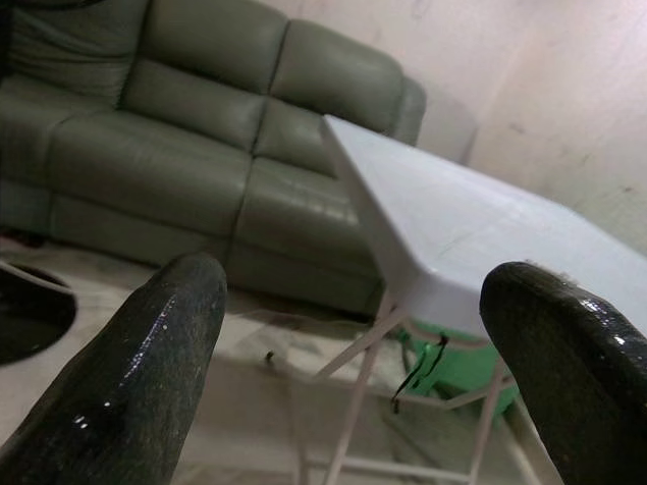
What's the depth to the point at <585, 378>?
about 0.065 m

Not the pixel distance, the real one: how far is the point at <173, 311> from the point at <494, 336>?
about 0.071 m

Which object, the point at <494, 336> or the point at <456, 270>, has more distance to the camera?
the point at <456, 270>

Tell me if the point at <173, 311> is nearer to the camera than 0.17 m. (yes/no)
yes

